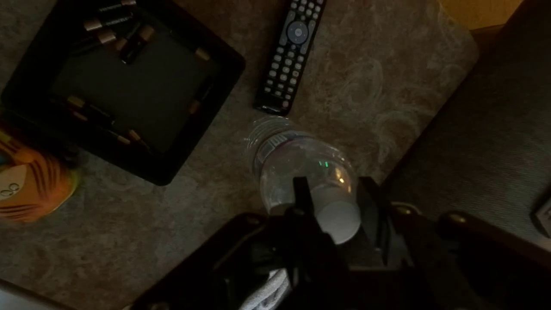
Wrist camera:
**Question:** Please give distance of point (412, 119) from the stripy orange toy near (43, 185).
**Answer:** ~472 mm.

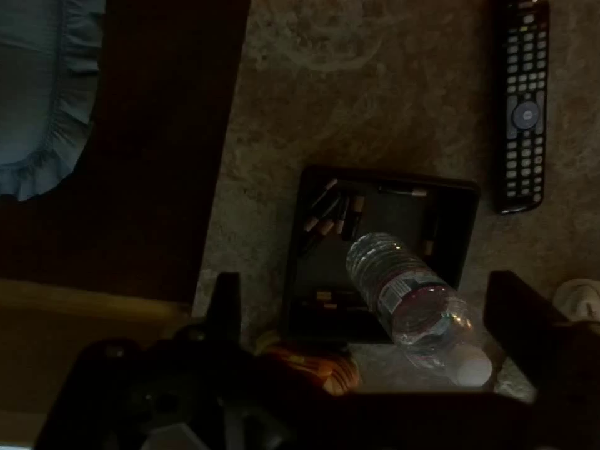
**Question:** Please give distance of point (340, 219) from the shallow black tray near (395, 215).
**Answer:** ~62 mm.

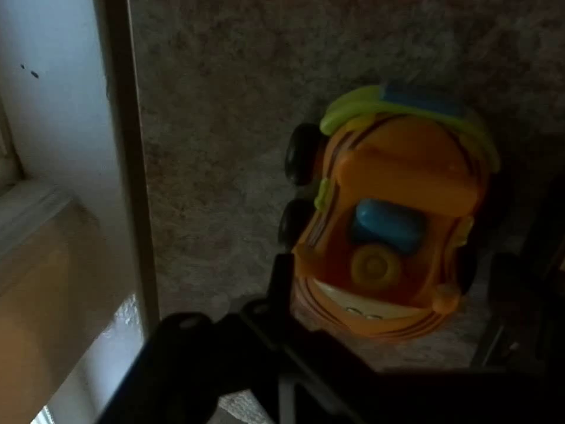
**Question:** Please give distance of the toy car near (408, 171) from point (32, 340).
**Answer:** ~310 mm.

